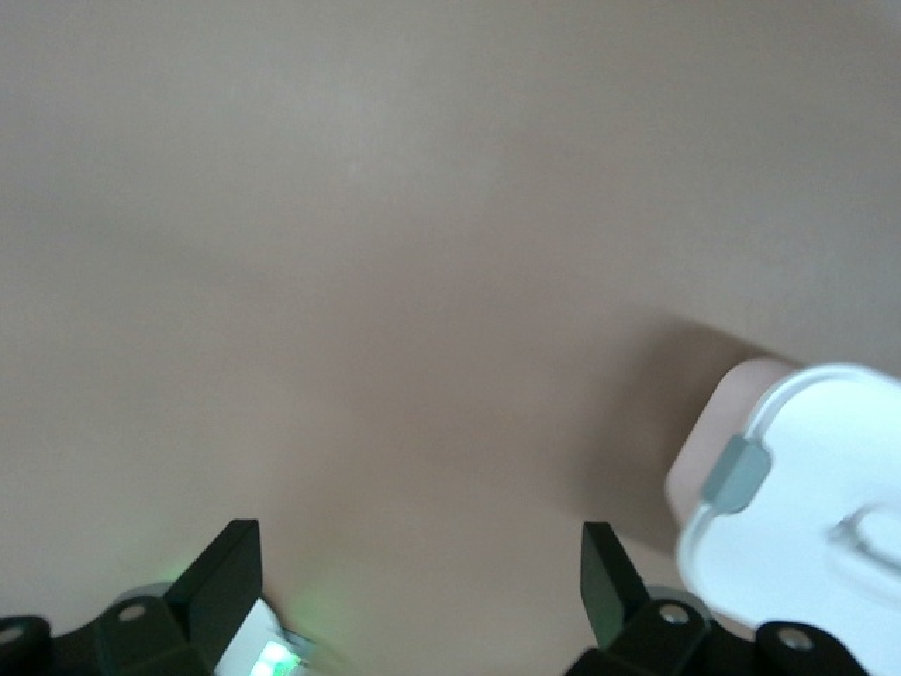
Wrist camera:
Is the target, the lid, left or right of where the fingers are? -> Right.
